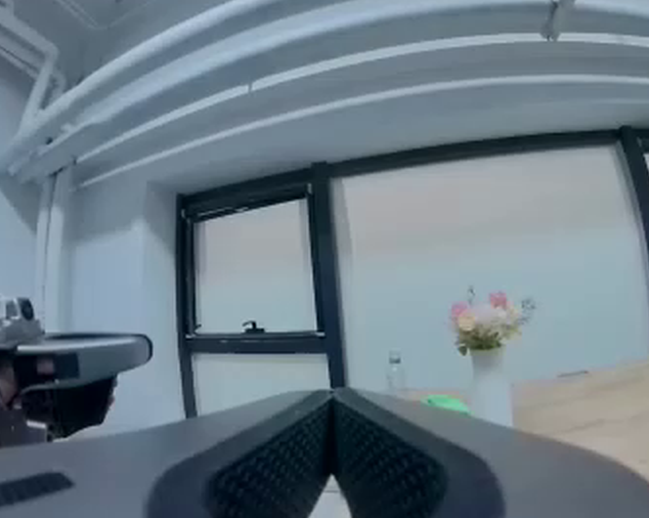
* **point (231,260) z distance from camera:** 164 centimeters
* **point (341,259) observed depth:** 149 centimeters
* **closer one (point (259,327), point (468,239)):** Point (468,239)
* **point (231,343) depth value:** 156 centimeters
* **camera depth of point (188,75):** 103 centimeters
* **point (599,110) range from camera:** 96 centimeters
